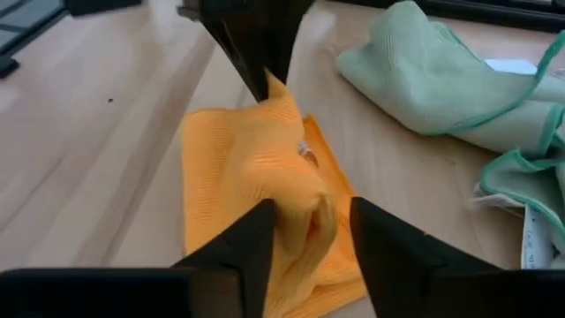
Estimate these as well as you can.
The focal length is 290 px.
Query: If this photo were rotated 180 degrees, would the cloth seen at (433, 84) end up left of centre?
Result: Yes
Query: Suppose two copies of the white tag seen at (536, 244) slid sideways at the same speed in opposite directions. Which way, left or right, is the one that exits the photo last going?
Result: Left
